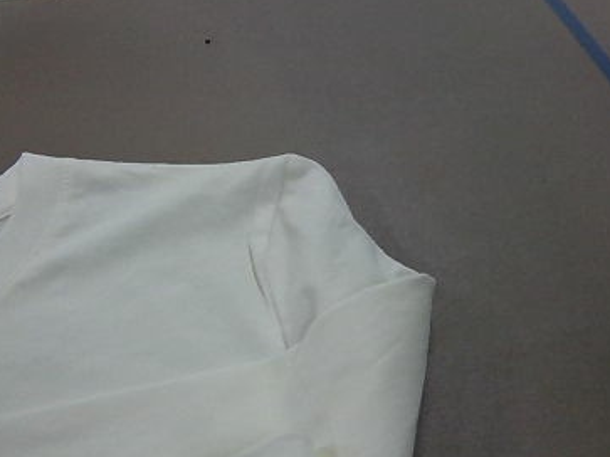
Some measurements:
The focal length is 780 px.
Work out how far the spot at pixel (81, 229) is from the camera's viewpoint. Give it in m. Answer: approximately 0.373 meters
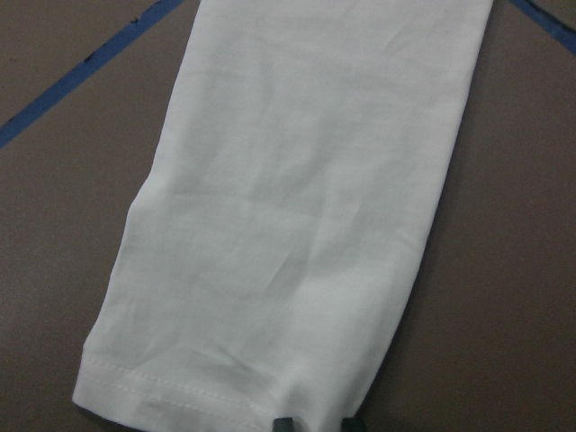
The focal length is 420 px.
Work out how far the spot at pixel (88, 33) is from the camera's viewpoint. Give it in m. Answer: approximately 0.207 meters
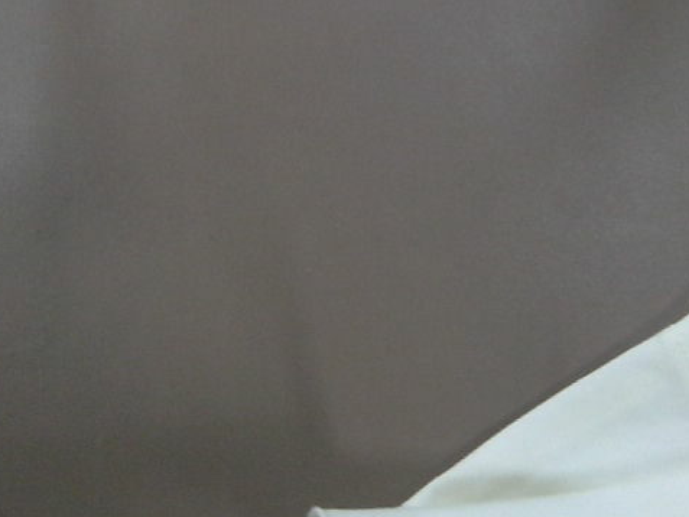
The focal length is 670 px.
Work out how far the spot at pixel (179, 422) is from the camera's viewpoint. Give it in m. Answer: approximately 0.232 meters
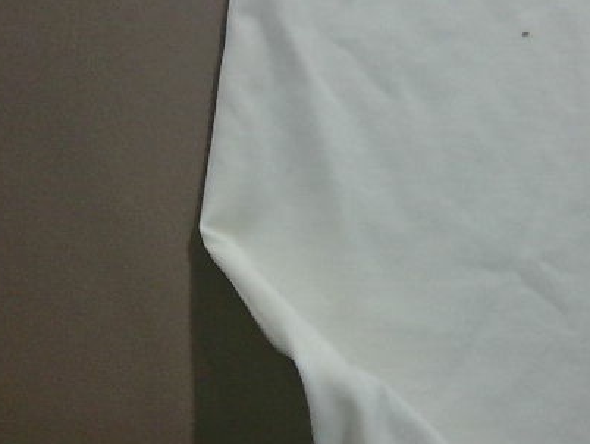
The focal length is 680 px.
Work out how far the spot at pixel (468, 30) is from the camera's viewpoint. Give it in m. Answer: approximately 0.221 meters
